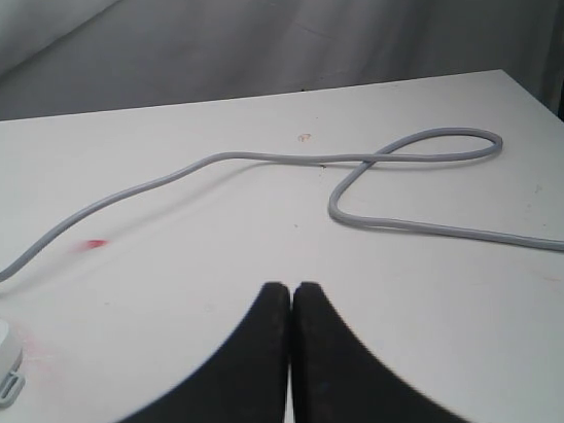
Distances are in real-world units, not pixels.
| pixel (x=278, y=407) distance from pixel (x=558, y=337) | 303 mm |
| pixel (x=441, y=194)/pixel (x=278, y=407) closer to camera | pixel (x=278, y=407) |
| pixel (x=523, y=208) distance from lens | 418 mm |
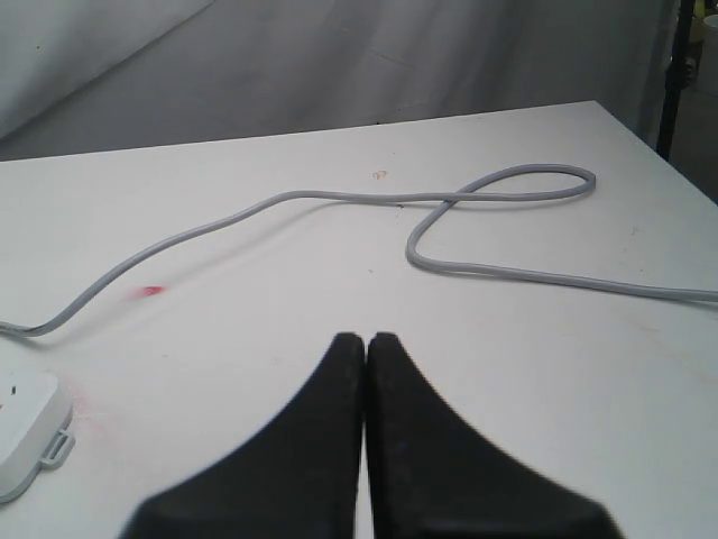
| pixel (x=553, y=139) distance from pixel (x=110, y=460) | 496 mm |
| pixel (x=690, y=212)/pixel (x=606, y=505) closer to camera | pixel (x=606, y=505) |
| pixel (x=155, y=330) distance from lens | 389 mm |
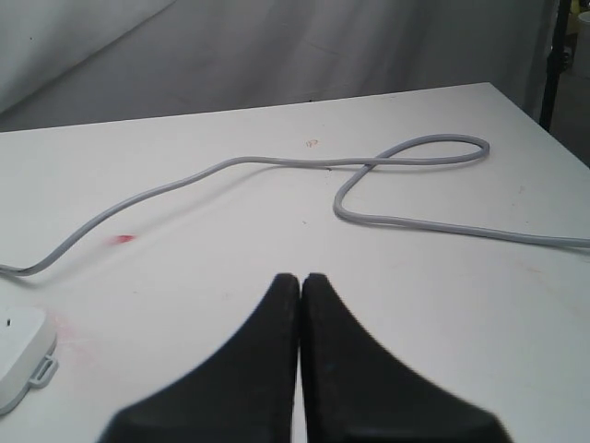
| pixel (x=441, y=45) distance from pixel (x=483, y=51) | 86 mm |
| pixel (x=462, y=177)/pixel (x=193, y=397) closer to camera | pixel (x=193, y=397) |
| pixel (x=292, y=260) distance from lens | 383 mm |
